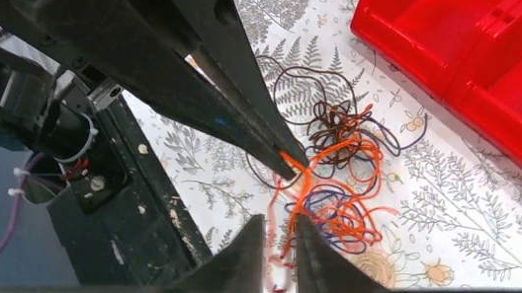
> What is the lateral distance, with direction, from the gripper tips to the red tray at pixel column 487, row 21, in centimeters? Number only. Count left as positive.
-15.1
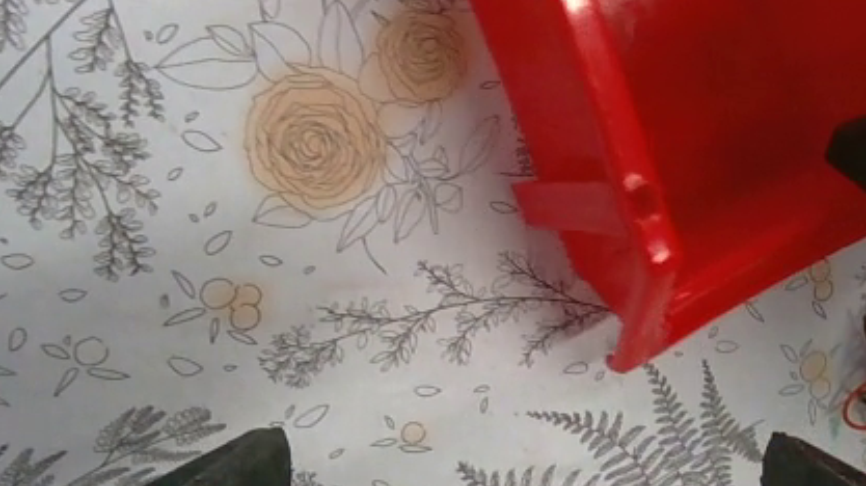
> What is the lateral distance, with direction, from the gripper tips to the red tray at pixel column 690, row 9, in centimeters? Number only. Use signs: + is left.
-5.1
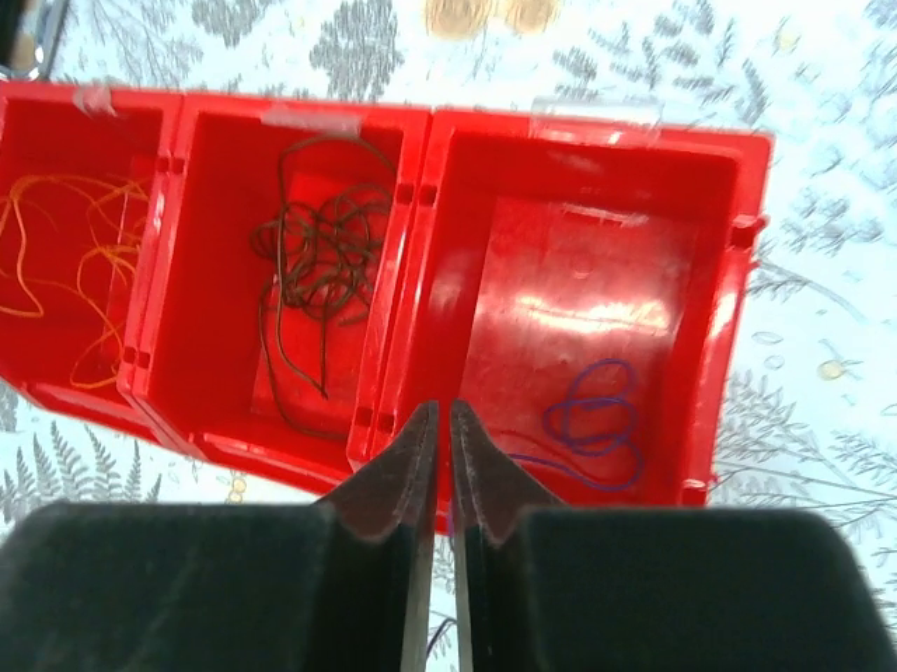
> What is the lateral distance, with direction, from the gripper tips to the red tray at pixel column 565, row 258, in centimeters? Number only. Count left as positive.
-5.8
